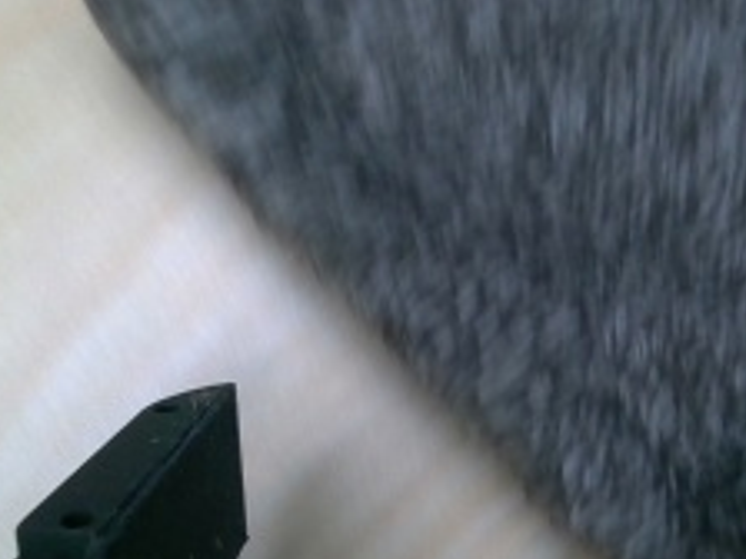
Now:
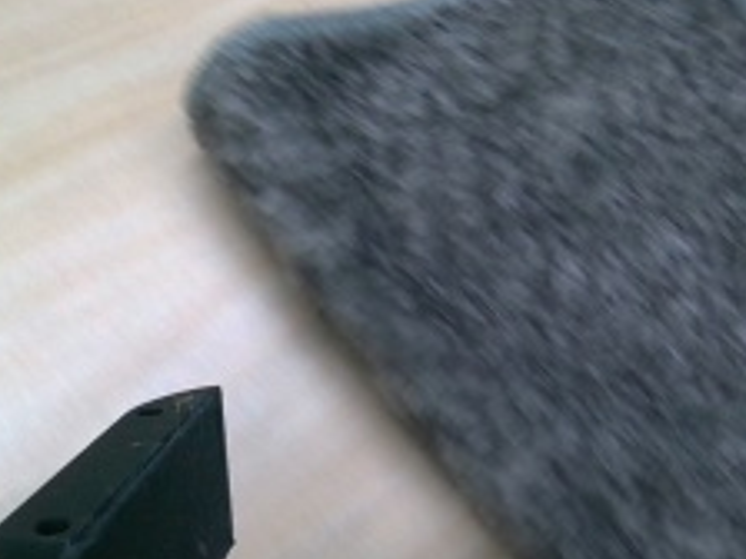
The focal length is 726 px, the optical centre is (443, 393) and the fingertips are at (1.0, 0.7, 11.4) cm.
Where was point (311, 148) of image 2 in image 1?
[220, 16]
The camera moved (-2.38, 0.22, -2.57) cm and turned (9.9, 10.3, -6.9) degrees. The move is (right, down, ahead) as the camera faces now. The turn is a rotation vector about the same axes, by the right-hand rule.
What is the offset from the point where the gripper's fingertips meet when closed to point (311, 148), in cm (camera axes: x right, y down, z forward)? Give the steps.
In image 1: (220, 16)
Lens distortion: small
With the camera's turn undone = (220, 16) rotated by (-9.9, -10.3, 6.9) degrees = (132, 114)
Disparity in x = 132 - 311 = -179 px
Pixels from centre = 132 - 443 = -311 px
Depth = (focal length * move right - pixels from centre * move ahead) / disparity = (726 * (-2.38) - (-311) * (-2.57)) / (-179) = (-1727.88 - 799.27) / (-179) = -2527.15 / (-179) = 14.1 cm
Right of the camera = (x - centre x) * depth / focal length = (311 - 443) * 14.1 / 726 = -2.6 cm
Down from the camera = (y - centre y) * depth / focal length = (148 - 393) * 14.1 / 726 = -4.8 cm
Offset = (right, down, depth) - fingertips = (-2.6, -4.8, 14.1) - (1.0, 0.7, 11.4) = (-3.6, -5.5, 2.7) cm
Between the fingers? no
